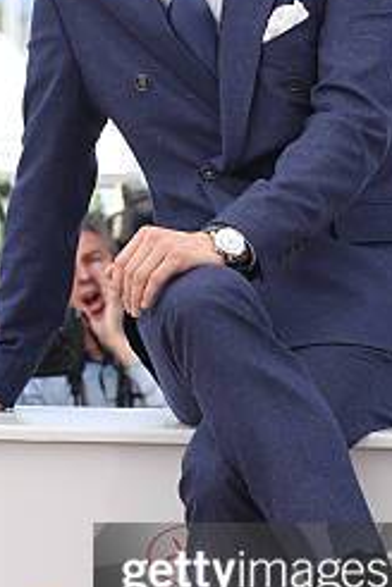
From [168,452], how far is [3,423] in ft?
0.70

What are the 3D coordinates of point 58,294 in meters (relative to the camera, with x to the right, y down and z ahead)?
(-0.18, 0.00, 5.84)

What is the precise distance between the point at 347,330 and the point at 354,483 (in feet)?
1.37

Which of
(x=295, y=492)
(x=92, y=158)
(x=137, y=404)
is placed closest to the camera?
(x=295, y=492)

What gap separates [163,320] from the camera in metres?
5.09

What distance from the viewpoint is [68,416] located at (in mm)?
5543

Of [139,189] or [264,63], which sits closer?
[264,63]

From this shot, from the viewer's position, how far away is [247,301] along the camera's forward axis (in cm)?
507

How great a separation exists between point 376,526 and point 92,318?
370cm

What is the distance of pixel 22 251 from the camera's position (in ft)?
19.0

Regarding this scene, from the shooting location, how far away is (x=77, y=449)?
530cm

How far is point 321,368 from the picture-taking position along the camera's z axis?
17.3ft

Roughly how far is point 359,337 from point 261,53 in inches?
14.6

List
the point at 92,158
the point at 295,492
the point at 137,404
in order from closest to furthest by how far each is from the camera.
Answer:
the point at 295,492, the point at 92,158, the point at 137,404

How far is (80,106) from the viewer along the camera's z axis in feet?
18.8

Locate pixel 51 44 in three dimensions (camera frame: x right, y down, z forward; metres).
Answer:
(-0.19, -0.32, 5.66)

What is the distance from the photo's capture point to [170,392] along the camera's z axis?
544 cm

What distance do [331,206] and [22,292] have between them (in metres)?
0.72

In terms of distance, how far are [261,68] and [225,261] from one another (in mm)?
406

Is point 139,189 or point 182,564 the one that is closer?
point 182,564

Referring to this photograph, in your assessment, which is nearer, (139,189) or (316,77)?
(316,77)

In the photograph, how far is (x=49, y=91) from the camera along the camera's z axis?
569cm

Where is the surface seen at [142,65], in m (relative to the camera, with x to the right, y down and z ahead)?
(-0.07, -0.29, 5.52)
